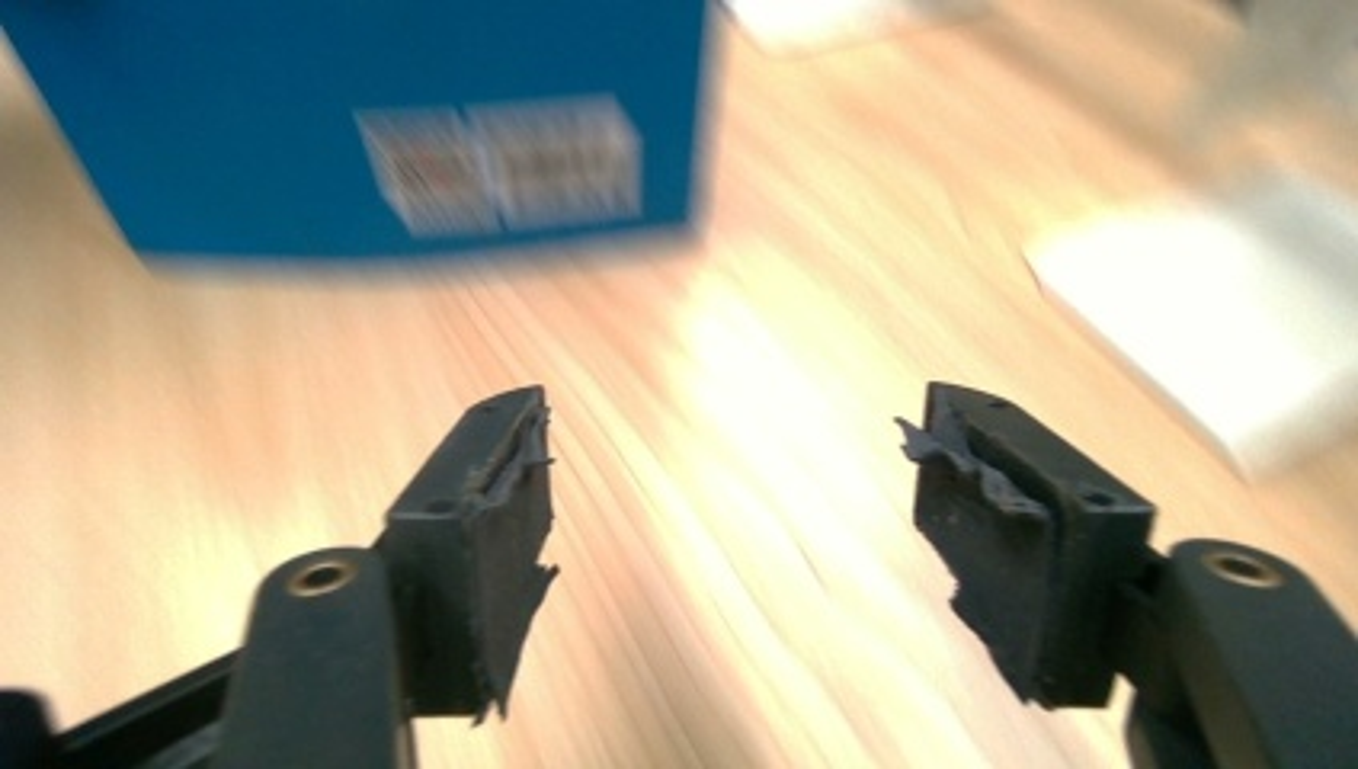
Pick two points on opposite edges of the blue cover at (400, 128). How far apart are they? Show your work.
Real size ~ 15.4 cm
Endpoints: (65, 128), (693, 128)
Apparent size = 693 - 65 = 628 px
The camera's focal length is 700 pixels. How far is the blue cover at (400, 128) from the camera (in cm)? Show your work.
Depth = focal length * real size / apparent size = 700 * 15.4 / 628 = 17.2 cm
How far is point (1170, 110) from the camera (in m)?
0.278
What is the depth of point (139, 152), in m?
0.172
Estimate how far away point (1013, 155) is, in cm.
25.5
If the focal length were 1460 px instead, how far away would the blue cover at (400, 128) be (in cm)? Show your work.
Depth = focal length * real size / apparent size = 1460 * 15.4 / 628 = 35.8 cm
